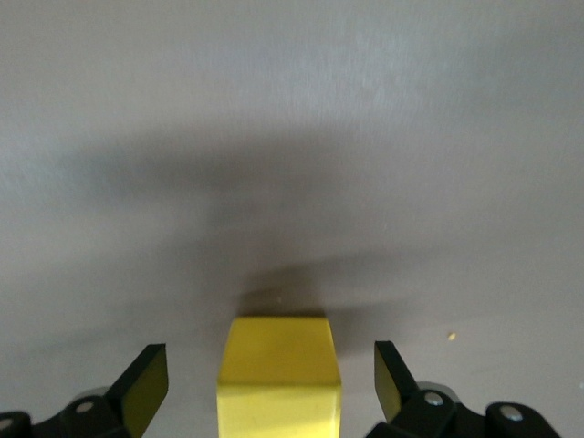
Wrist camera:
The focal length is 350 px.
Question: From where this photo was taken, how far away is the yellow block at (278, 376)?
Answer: Around 142 mm

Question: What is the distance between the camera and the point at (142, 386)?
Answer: Around 125 mm

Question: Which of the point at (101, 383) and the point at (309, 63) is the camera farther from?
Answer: The point at (101, 383)

